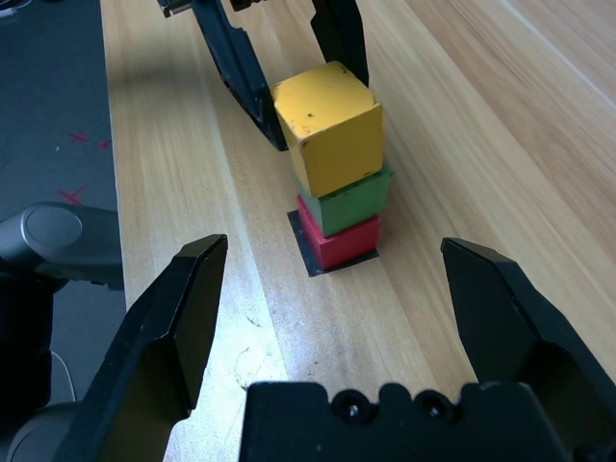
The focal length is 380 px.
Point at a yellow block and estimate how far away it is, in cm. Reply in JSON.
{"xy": [330, 115], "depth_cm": 16.1}
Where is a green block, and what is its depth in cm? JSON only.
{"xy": [356, 202], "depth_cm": 20.6}
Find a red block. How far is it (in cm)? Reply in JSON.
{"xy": [356, 241], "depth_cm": 23.9}
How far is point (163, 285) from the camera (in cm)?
9.3
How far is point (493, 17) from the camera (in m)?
0.372
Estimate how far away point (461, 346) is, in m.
0.223
